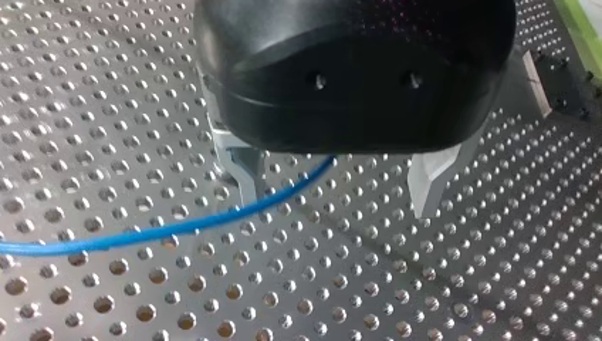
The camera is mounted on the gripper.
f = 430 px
Taking depth into account, what's the distance between the spot at (473,193) and the spot at (39,240) (mm)? 287
I need the actual distance from the spot at (144,228) to the spot at (139,323), not the on-screen one. In mm, please. 52
Is the spot at (110,161) more distant from the camera than 190 mm? Answer yes or no. yes
how far away is the spot at (308,164) from the spot at (110,161)
In mm, please. 125
Compute the depth of the spot at (473,193) in camera coordinates. In mm, please. 332
